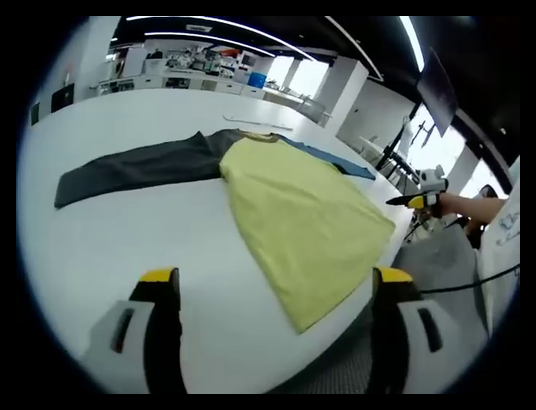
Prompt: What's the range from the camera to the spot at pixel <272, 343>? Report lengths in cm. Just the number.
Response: 11.2

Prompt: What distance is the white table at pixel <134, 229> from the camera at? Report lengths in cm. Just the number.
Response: 13.7

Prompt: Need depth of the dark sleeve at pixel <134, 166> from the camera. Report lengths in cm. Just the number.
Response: 19.4

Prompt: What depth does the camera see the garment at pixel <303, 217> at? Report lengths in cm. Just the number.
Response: 25.5

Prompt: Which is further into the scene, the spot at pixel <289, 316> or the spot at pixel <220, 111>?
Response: spot at pixel <220, 111>

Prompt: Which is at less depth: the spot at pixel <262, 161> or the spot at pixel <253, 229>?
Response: spot at pixel <253, 229>

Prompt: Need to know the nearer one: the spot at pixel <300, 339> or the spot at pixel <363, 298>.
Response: spot at pixel <300, 339>

